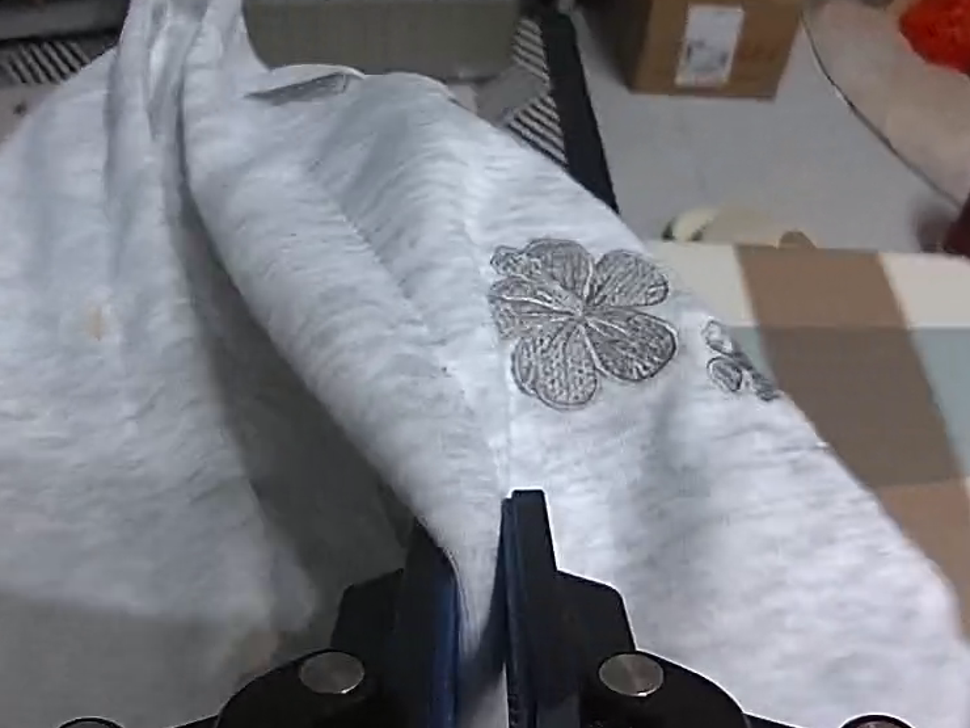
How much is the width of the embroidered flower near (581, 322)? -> 1.5 inches
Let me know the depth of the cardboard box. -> 38.0 inches
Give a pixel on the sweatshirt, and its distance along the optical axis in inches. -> (41, 444), 5.9 inches
